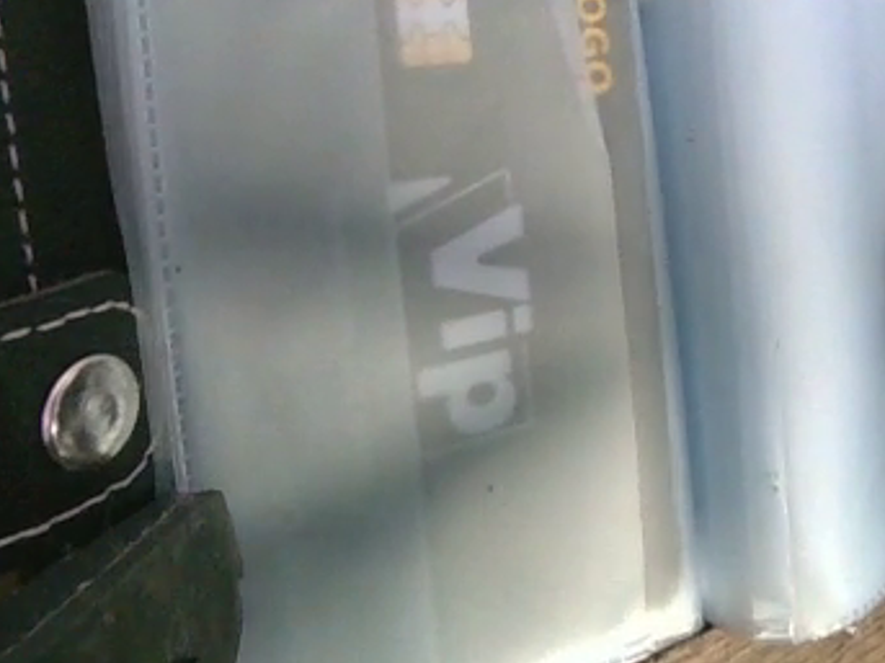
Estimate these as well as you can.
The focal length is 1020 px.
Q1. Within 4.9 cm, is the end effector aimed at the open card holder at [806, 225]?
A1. yep

